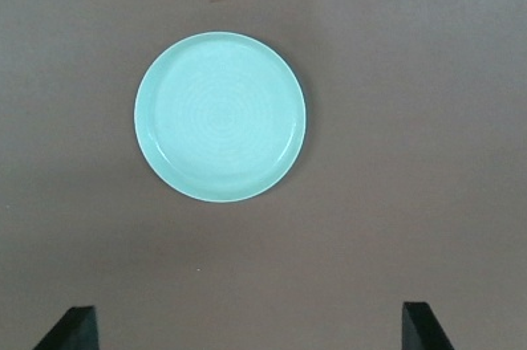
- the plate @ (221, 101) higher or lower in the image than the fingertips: Higher.
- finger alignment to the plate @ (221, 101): Left: 6.1 cm and up: 4.7 cm.
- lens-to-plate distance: 56.3 cm.
